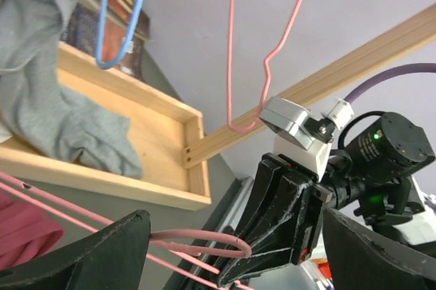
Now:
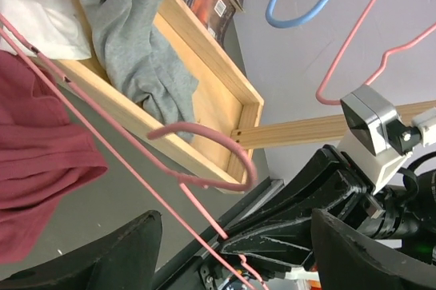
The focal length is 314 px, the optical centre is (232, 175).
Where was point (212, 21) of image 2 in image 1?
[124, 59]
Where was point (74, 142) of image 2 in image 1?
[22, 218]
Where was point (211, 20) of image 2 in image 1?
[123, 59]
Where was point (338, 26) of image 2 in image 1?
[241, 22]
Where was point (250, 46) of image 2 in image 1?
[173, 68]
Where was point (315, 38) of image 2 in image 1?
[226, 40]
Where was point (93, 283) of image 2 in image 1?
on the gripper
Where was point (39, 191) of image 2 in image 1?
hidden
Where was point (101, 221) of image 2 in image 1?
hidden
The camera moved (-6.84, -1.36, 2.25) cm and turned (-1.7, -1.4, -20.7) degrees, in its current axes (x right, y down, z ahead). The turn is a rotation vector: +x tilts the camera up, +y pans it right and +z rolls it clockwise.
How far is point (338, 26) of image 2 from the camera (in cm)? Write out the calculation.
In image 1: (241, 22)
Lens distortion: small
Corrected for the turn = (241, 22) rotated by (1.7, 1.4, 20.7) degrees = (305, 25)
Parallax in x = 305 - 338 = -33 px
Pixels from centre = 305 - 232 = 73 px
Depth = (focal length × move right - pixels from centre × move ahead) / parallax = (314 × (-6.84) - 73 × 2.25) / (-33) = (-2147.76 - 164.25) / (-33) = -2312.01 / (-33) = 70.1 cm
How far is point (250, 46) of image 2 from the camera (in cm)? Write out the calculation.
In image 1: (173, 68)
Lens distortion: small
Corrected for the turn = (173, 68) rotated by (1.7, 1.4, 20.7) degrees = (224, 45)
Parallax in x = 224 - 250 = -26 px
Pixels from centre = 224 - 232 = -8 px
Depth = (focal length × move right - pixels from centre × move ahead) / parallax = (314 × (-6.84) - (-8) × 2.25) / (-26) = (-2147.76 - (-18)) / (-26) = -2129.76 / (-26) = 81.9 cm
